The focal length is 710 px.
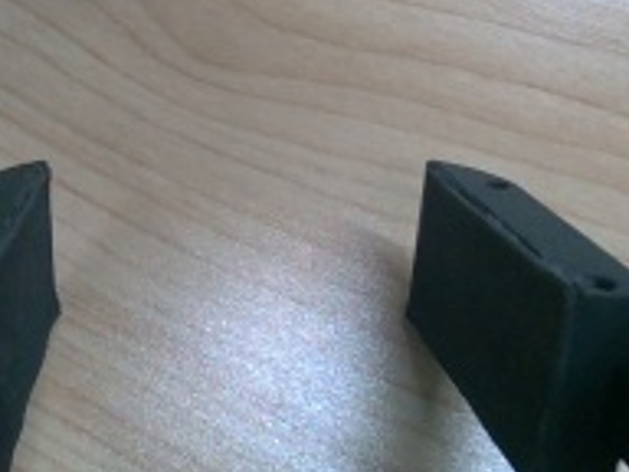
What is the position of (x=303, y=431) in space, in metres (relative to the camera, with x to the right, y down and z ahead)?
(-0.002, 0.027, 0.103)

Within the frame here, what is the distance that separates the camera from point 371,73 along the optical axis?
0.436 feet

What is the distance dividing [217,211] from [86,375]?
0.109 ft

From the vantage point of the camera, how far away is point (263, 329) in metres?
0.108

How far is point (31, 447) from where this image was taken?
0.312 feet

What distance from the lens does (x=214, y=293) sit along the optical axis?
110 mm

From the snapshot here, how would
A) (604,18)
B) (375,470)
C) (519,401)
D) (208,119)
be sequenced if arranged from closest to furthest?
(519,401) → (375,470) → (208,119) → (604,18)

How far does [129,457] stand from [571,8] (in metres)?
0.117

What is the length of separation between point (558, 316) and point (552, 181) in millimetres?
61

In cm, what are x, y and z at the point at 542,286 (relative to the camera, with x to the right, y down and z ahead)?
(2.1, 0.5, 7.5)

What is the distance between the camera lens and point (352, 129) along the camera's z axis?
0.127 metres

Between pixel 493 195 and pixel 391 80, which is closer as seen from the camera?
pixel 493 195

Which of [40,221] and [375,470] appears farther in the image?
[375,470]

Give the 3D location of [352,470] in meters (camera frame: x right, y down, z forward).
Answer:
(0.004, 0.032, 0.102)

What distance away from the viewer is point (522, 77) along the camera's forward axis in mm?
138

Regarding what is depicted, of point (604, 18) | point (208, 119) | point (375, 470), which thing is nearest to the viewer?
point (375, 470)

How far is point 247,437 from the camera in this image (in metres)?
0.101

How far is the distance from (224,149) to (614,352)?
0.068 m

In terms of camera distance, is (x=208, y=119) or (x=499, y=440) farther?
(x=208, y=119)

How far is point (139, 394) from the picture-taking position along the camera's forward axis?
10.1cm

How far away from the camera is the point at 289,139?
124mm

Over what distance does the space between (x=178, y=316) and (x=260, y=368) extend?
0.047 ft
